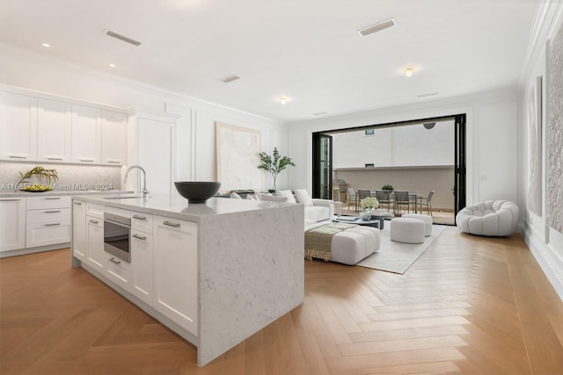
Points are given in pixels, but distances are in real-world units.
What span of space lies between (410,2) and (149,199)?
327 cm

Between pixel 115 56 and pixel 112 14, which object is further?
pixel 115 56

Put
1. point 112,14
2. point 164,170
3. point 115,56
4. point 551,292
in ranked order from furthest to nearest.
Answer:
point 164,170 → point 115,56 → point 112,14 → point 551,292

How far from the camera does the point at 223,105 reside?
268 inches

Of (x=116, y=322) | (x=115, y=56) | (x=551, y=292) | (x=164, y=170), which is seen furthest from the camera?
(x=164, y=170)

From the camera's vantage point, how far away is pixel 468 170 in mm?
6059

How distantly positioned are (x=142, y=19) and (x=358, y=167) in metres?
9.69

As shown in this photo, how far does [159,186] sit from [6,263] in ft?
7.48

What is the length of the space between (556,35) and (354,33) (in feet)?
6.30

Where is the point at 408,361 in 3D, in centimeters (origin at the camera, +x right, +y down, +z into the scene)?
(72, 99, 161)

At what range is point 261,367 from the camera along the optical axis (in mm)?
1550

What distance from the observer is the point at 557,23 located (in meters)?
2.84

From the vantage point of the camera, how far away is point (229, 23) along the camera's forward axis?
10.7 feet

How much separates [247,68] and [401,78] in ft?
8.89

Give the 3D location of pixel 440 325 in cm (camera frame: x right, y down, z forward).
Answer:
(112, 98, 200)

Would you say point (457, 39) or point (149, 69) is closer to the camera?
point (457, 39)

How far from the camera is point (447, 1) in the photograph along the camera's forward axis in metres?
2.88

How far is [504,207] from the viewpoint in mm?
5059

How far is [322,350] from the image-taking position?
171 centimetres

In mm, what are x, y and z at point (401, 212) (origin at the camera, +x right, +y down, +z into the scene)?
(3927, 834, 9258)

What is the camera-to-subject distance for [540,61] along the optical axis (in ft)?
12.3

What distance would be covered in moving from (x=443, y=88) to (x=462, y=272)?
3.91m

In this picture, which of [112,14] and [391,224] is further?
[391,224]
